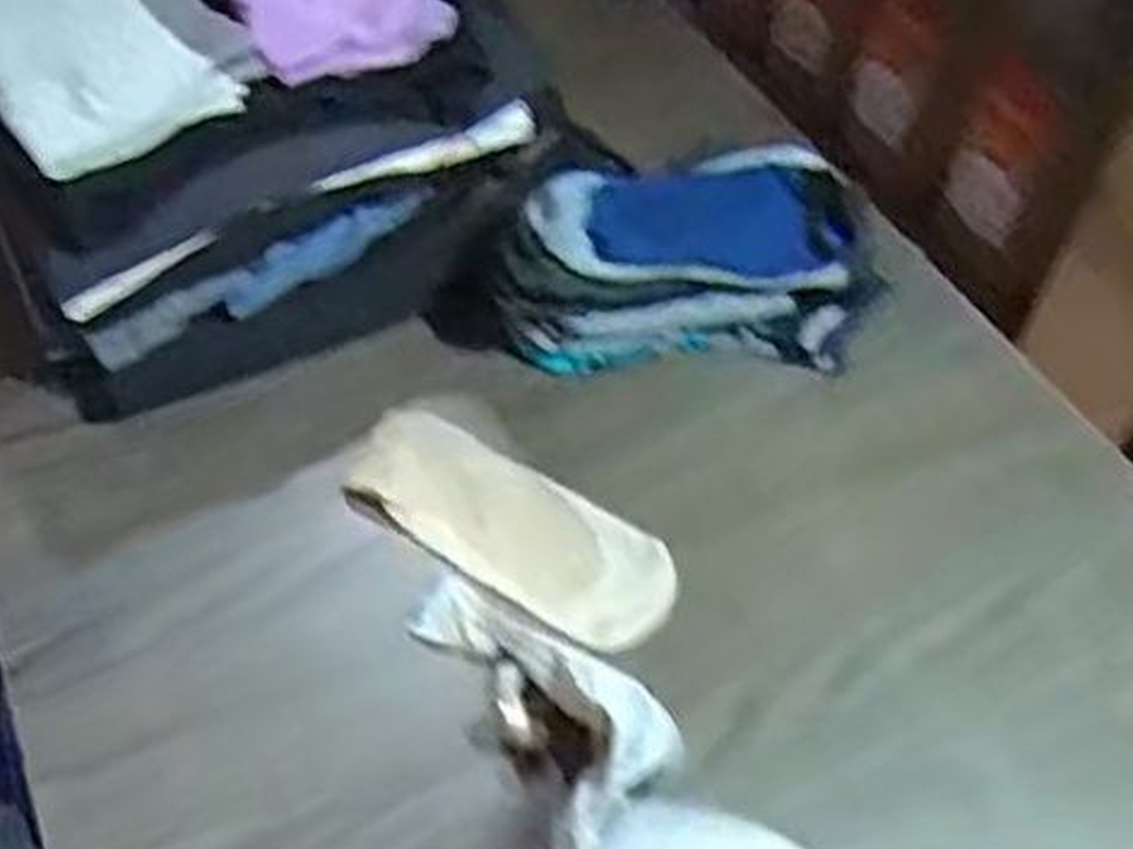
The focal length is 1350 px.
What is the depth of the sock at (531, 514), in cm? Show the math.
Endpoints: (360, 444), (669, 620)
Physical span ≈ 19.4 cm
Apparent span = sqrt((669 - 360)^2 + (620 - 444)^2) = 356 px
Depth = focal length * physical span / apparent span = 1350 * 19.4 / 356 = 73.6 cm
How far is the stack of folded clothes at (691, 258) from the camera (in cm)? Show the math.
Endpoints: (495, 283), (882, 280)
Physical span ≈ 22.9 cm
Apparent span = sqrt((882 - 495)^2 + (283 - 280)^2) = 387 px
Depth = focal length * physical span / apparent span = 1350 * 22.9 / 387 = 79.9 cm
